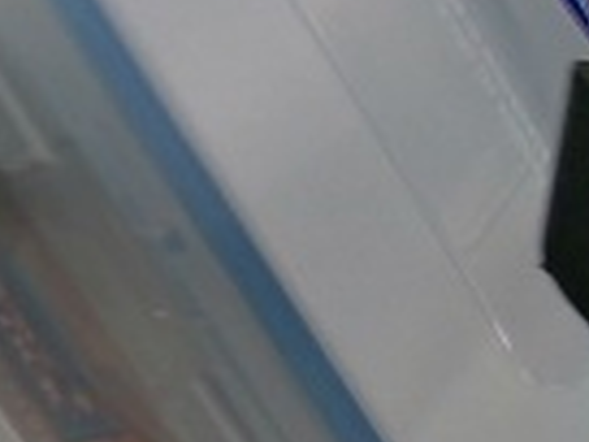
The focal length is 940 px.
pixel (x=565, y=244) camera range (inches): 4.3
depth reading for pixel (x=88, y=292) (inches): 3.8
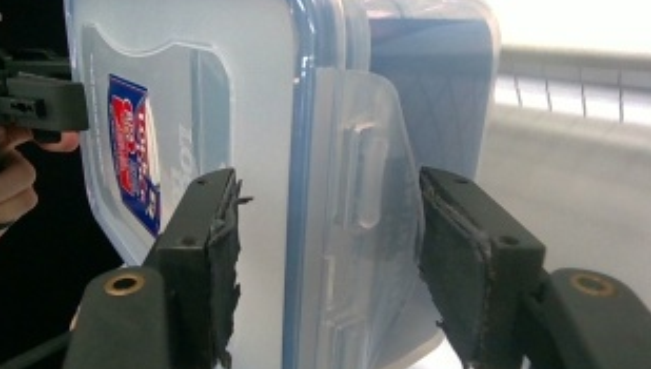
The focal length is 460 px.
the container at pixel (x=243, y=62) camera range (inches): 4.1
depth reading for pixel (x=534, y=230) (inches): 12.4
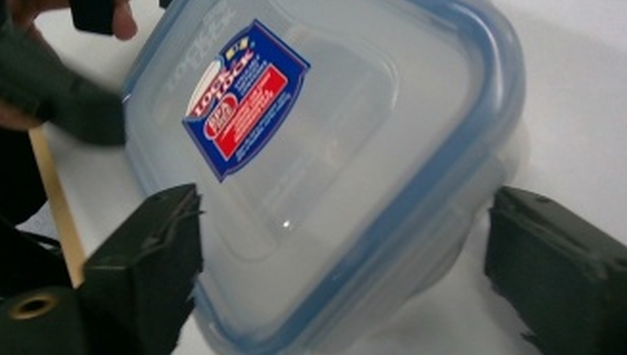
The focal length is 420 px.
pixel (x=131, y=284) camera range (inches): 2.4
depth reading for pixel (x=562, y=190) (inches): 4.5
